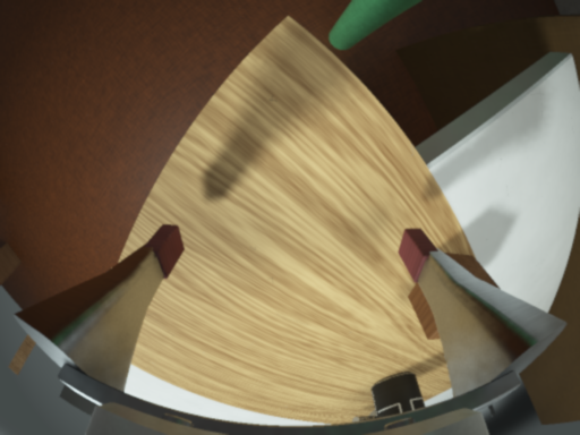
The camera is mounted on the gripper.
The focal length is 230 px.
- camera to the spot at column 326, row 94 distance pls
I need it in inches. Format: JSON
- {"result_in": 3.7}
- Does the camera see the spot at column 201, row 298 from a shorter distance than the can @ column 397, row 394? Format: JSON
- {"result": true}
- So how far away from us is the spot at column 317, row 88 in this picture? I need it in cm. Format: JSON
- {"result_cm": 9.2}
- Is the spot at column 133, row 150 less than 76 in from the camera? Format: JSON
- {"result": true}
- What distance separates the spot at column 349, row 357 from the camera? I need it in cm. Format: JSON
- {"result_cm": 20.1}
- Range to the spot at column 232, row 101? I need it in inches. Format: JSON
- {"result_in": 3.7}
